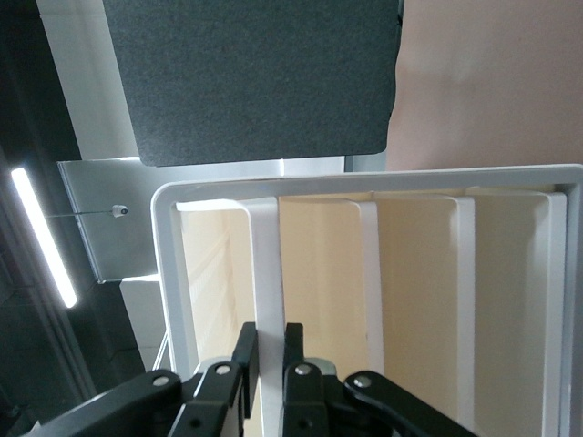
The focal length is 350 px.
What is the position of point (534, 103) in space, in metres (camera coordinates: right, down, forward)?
(0.199, -0.099, 0.289)

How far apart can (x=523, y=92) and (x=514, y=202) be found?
11.0 cm

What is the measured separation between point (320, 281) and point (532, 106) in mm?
234

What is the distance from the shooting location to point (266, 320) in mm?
149

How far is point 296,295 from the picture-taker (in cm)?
23.5

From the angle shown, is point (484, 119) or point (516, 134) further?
point (484, 119)

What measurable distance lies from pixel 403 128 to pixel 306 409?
0.563 m

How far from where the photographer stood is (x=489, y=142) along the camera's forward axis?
352 mm

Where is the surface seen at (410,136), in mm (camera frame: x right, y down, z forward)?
(183, -136, 555)

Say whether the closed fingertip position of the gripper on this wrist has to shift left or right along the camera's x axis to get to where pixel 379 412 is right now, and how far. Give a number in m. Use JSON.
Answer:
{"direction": "right", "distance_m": 0.034}

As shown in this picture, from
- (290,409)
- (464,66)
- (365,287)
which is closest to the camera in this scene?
(290,409)

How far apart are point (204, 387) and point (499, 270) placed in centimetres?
26.4

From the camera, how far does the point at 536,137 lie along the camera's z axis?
28.9 cm

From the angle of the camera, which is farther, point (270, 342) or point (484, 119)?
point (484, 119)

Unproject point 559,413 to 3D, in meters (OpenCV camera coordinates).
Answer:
(0.198, 0.143, 0.262)

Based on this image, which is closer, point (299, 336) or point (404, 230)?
point (299, 336)

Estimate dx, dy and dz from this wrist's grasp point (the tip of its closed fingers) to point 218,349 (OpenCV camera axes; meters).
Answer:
(-0.043, 0.027, 0.084)

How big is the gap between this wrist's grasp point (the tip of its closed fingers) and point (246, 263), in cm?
9.5

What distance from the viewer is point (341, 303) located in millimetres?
238

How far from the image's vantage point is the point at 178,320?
21.2cm

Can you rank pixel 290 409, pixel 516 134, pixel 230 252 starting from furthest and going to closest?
1. pixel 516 134
2. pixel 230 252
3. pixel 290 409

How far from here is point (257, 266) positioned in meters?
0.148

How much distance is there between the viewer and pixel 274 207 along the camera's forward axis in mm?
149

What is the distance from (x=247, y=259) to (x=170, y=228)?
0.066 metres

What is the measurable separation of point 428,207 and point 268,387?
16.4cm

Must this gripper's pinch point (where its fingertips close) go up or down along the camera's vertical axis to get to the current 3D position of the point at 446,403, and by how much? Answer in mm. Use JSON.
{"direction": "down", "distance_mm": 75}

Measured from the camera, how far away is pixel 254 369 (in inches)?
5.49
